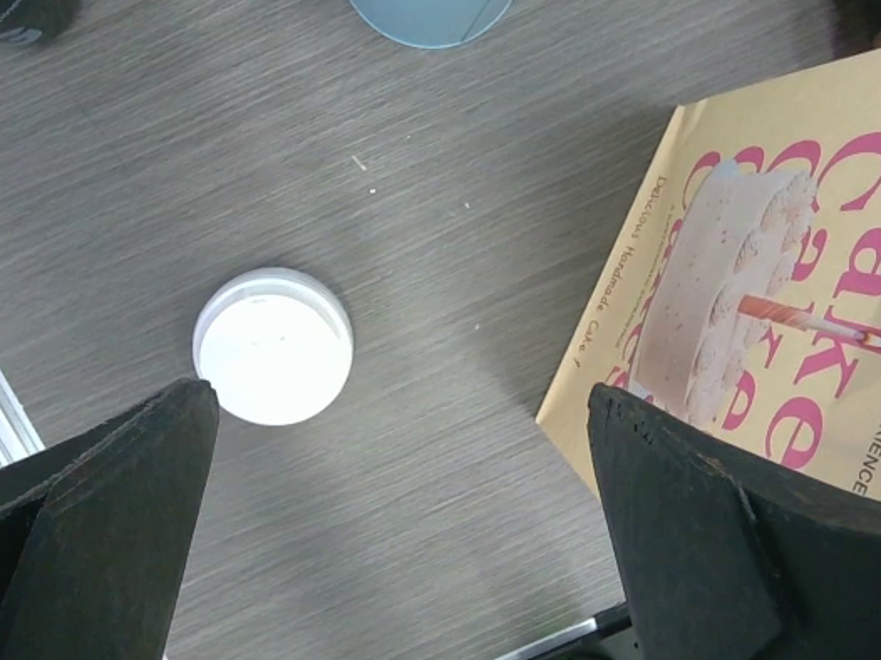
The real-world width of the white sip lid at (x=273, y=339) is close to 8.6cm.
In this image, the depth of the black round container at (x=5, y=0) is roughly 27.6cm.
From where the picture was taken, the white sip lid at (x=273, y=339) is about 36.3cm away.
